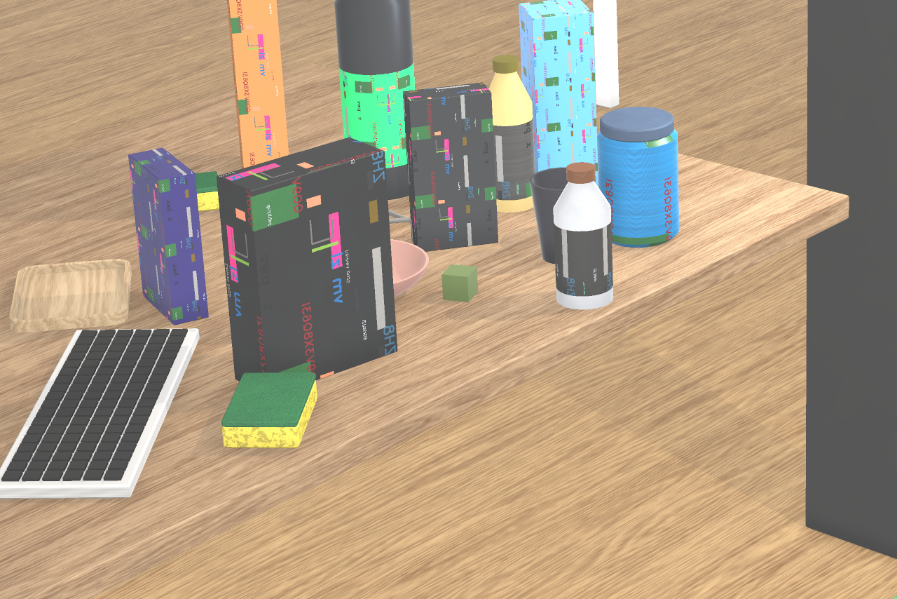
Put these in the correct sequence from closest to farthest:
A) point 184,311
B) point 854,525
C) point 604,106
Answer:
point 184,311 → point 854,525 → point 604,106

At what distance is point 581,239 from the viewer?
2597 millimetres

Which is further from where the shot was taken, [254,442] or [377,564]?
[377,564]

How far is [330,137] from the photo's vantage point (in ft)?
10.439

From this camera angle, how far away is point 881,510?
4.007 meters

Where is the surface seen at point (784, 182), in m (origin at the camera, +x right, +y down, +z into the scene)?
(0.395, -0.137, 2.947)

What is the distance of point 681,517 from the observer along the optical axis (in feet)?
13.747

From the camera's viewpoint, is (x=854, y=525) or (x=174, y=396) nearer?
(x=174, y=396)

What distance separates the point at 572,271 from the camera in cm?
261.4

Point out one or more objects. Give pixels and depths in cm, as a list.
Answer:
- box [168,236]: 260.7 cm

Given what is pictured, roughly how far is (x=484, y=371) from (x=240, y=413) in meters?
0.268

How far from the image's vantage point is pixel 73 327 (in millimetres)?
2650

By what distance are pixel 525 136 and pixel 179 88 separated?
12.276 feet

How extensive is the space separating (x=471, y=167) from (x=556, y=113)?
183 millimetres

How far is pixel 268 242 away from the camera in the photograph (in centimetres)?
241.1

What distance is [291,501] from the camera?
4318 mm

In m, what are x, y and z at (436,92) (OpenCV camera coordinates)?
(-0.013, -0.228, 2.757)

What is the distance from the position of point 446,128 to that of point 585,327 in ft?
1.000
